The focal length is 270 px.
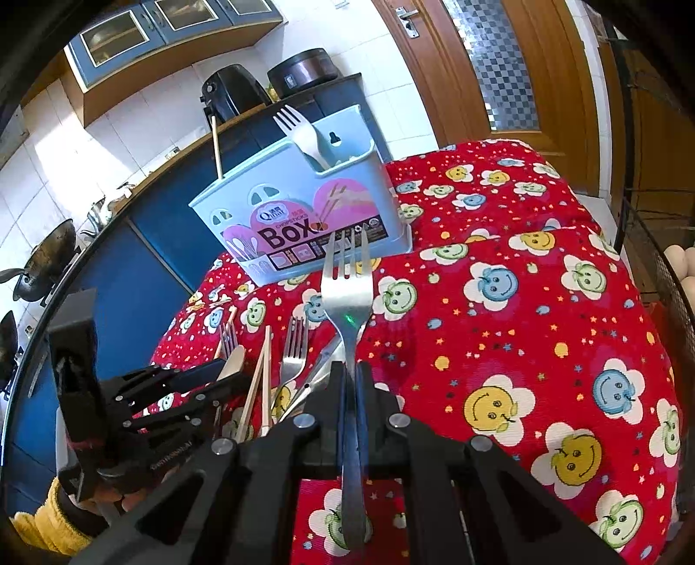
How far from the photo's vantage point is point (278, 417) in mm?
175

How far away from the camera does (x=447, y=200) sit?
0.275 metres

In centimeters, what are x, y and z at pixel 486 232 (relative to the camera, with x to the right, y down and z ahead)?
(12.3, -6.2, 20.9)

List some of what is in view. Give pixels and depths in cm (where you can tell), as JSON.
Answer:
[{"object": "wooden door", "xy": [491, 74]}, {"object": "metal fork", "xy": [347, 296], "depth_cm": 14.1}, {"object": "wire rack", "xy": [652, 217]}]

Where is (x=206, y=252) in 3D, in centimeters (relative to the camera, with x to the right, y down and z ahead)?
(-40.0, -14.0, 66.4)

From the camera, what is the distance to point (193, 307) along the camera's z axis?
37.7 cm

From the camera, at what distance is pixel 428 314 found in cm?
17.7

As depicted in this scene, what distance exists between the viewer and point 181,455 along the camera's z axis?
115 millimetres

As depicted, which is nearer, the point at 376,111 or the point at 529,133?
the point at 529,133

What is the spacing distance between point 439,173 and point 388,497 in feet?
1.193

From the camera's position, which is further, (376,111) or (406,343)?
(376,111)

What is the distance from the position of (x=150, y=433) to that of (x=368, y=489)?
0.446 ft

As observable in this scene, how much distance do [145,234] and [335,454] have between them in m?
0.709

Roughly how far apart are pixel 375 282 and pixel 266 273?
5.17 inches

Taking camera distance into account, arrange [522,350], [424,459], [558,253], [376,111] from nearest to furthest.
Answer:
1. [424,459]
2. [522,350]
3. [558,253]
4. [376,111]

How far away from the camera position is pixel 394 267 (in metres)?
0.214

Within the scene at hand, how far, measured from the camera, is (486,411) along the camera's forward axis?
0.117 metres

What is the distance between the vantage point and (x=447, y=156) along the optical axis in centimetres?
32.3
